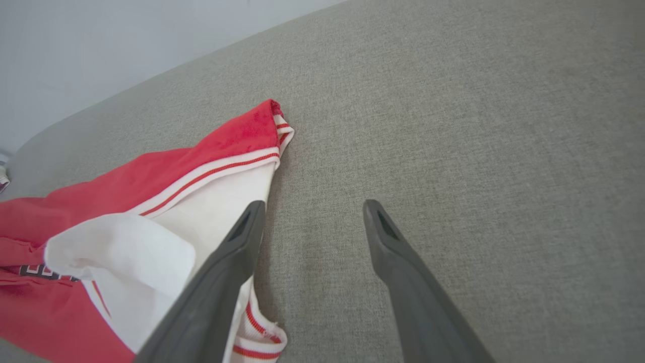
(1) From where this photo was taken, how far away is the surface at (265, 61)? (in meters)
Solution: 0.270 meters.
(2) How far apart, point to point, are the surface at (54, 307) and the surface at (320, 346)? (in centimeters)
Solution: 21.4 centimeters.
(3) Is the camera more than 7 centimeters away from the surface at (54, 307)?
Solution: Yes.
